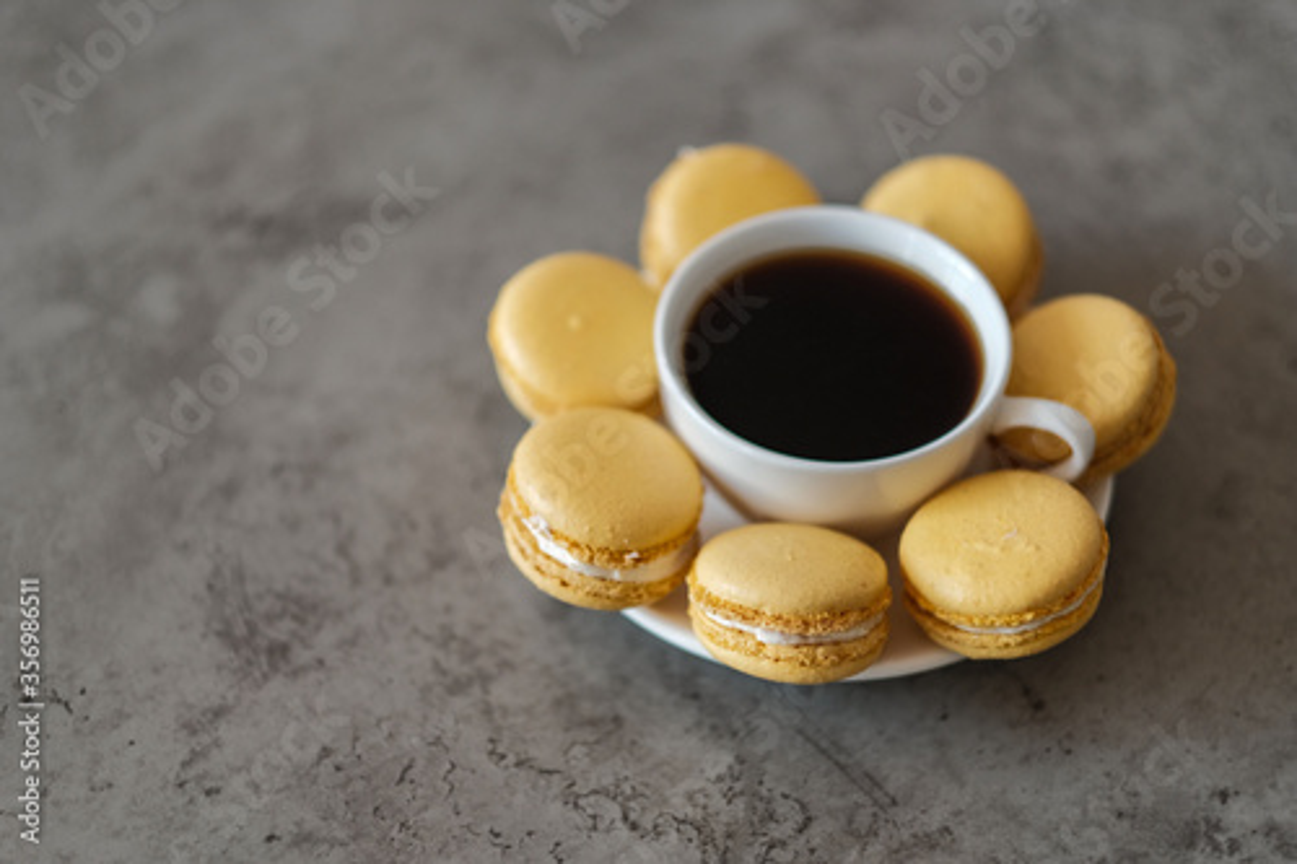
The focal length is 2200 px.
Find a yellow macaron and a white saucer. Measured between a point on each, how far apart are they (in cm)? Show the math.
Yellow macaron: at (603, 509), depth ~ 50.3 cm
White saucer: at (904, 626), depth ~ 51.9 cm
Offset across the image ~ 7.6 cm
Depth offset = 51.9 - 50.3 = 1.6 cm
Distance = sqrt(offset across the image**2 + depth offset**2) = sqrt(7.6**2 + 1.6**2) = 7.8 cm
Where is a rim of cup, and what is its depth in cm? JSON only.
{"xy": [867, 242], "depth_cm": 55.0}
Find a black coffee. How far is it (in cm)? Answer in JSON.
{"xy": [831, 356], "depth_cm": 53.5}
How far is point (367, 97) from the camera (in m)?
0.667
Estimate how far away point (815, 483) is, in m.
0.507
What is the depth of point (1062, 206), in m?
0.634
